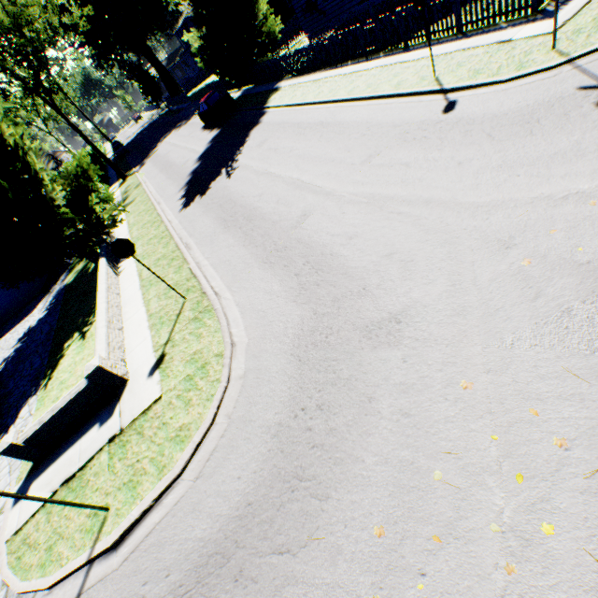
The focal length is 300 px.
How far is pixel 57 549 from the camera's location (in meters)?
5.34

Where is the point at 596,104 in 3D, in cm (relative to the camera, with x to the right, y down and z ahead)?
(552, -362, 555)

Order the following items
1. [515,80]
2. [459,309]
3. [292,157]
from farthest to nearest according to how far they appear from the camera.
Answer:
[292,157] > [515,80] > [459,309]

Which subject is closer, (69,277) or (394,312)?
(394,312)

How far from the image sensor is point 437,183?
6.39 m

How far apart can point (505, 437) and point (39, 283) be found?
23.7 meters

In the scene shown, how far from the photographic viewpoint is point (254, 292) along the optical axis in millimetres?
7285

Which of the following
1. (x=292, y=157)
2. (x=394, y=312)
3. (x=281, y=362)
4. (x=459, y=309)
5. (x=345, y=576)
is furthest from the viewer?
(x=292, y=157)

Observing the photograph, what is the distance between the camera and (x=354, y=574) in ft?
10.6

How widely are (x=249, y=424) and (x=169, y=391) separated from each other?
2.42 m

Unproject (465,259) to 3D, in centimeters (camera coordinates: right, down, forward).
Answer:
(275, -65, 492)

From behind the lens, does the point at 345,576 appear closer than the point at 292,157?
Yes

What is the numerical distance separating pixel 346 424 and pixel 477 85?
9.20 m

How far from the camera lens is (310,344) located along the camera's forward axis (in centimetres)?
544

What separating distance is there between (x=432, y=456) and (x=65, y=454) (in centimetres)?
795

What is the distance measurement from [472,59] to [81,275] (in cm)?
1916

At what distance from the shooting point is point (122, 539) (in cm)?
495

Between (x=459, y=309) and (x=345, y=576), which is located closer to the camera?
(x=345, y=576)

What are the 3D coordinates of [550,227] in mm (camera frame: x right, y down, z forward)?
(3813, -1082, 4527)

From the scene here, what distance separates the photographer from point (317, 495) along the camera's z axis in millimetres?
3875

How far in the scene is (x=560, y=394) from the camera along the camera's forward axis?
130 inches

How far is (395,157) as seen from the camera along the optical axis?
7.85m

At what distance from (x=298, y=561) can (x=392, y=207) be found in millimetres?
6341
